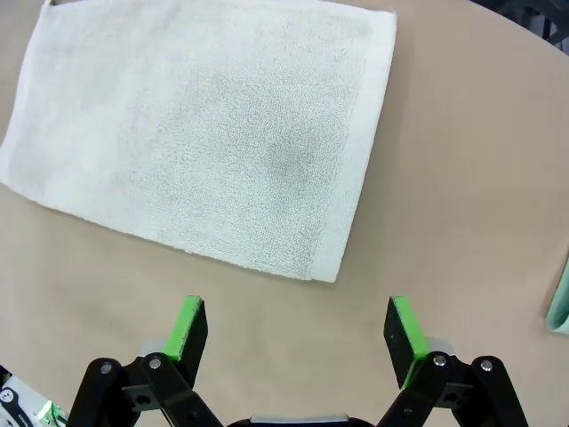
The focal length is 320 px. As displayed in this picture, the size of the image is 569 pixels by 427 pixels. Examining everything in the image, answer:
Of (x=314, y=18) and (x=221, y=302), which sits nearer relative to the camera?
(x=314, y=18)

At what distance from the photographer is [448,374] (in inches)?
3.39

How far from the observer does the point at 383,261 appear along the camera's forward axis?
23.6cm

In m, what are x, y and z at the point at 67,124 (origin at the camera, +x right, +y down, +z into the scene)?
(-0.199, -0.088, 0.237)

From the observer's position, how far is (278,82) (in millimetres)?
212

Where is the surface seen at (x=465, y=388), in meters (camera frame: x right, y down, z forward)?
(0.058, 0.054, 0.083)

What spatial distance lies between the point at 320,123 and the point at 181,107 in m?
0.104

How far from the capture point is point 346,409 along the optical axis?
0.279 metres

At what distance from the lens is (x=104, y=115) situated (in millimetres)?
232

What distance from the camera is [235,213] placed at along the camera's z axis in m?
0.240

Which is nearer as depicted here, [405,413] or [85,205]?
[405,413]

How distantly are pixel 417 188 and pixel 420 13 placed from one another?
13.2cm

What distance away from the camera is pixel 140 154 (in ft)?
0.776

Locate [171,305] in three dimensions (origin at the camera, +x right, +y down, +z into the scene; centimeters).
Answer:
(-10.3, 7.6, 27.0)

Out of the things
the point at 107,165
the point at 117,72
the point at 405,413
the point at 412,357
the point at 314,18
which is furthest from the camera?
the point at 107,165

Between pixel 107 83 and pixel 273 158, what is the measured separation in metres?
0.158

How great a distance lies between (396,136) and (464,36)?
99mm

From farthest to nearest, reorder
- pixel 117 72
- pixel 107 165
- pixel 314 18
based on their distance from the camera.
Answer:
pixel 107 165 → pixel 117 72 → pixel 314 18

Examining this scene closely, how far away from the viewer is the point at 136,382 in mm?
86

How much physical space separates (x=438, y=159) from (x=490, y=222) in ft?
0.223

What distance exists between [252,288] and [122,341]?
0.166 m

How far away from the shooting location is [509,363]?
0.810 feet

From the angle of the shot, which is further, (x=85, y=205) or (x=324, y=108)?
(x=85, y=205)
